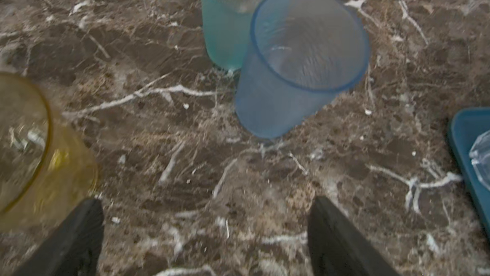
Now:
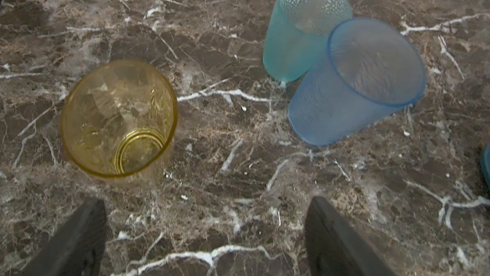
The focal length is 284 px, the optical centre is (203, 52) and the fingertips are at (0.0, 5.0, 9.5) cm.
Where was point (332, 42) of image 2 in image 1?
[260, 20]
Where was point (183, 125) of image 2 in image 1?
[115, 134]
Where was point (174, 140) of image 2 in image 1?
[102, 154]
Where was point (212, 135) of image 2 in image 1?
[149, 141]
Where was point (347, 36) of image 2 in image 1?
[282, 11]
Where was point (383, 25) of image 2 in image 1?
out of view
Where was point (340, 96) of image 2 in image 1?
[269, 84]
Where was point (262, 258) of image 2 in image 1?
out of view
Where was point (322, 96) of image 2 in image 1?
[255, 85]
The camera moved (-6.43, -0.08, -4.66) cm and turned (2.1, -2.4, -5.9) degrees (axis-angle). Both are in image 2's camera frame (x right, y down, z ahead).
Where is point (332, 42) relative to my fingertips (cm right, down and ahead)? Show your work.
Match in image 1: (260, 20)
Lens distortion: small
With the camera's turn undone = (260, 20) rotated by (-2.1, 2.4, 5.9) degrees = (275, 37)
Disparity in x = 275 − 332 = -57 px
Pixels from centre = 275 − 203 = 72 px
Depth = (focal length × move right − pixels from centre × move ahead) ÷ disparity = (284 × (-6.43) − 72 × (-4.66)) ÷ (-57) = (-1826.12 − (-335.52)) ÷ (-57) = -1490.6 ÷ (-57) = 26.2 cm
Right of the camera = (x − centre x) × depth ÷ focal length = (332 − 203) × 26.2 ÷ 284 = 11.9 cm
Down from the camera = (y − centre y) × depth ÷ focal length = (42 − 52) × 26.2 ÷ 284 = -0.9 cm
Offset = (right, down, depth) − fingertips = (11.9, -0.9, 26.2) − (0.0, 5.0, 9.5) = (11.9, -5.9, 16.7) cm
Between the fingers? no
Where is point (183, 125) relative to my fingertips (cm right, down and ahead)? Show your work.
Match in image 1: (115, 134)
Lens distortion: small
With the camera's turn undone = (115, 134) rotated by (-2.1, 2.4, 5.9) degrees = (119, 135)
Disparity in x = 119 − 183 = -64 px
Pixels from centre = 119 − 203 = -84 px
Depth = (focal length × move right − pixels from centre × move ahead) ÷ disparity = (284 × (-6.43) − (-84) × (-4.66)) ÷ (-64) = (-1826.12 − 391.44) ÷ (-64) = -2217.56 ÷ (-64) = 34.6 cm
Right of the camera ≈ -2.5 cm
Down from the camera ≈ 8.4 cm
Offset = (right, down, depth) − fingertips = (-2.5, 8.4, 34.6) − (0.0, 5.0, 9.5) = (-2.5, 3.4, 25.1) cm
Between the fingers? no
